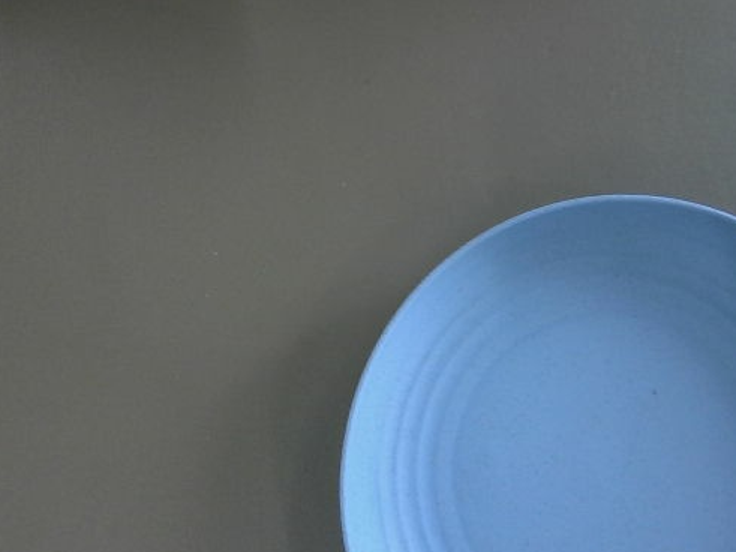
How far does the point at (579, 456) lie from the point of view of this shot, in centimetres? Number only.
28.6
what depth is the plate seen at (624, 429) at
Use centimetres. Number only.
28.6
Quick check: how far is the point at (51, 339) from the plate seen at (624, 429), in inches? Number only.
9.6
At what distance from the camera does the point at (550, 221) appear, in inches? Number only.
10.8
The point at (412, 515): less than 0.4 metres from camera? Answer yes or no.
Yes.
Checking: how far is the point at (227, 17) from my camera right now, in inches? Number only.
12.1
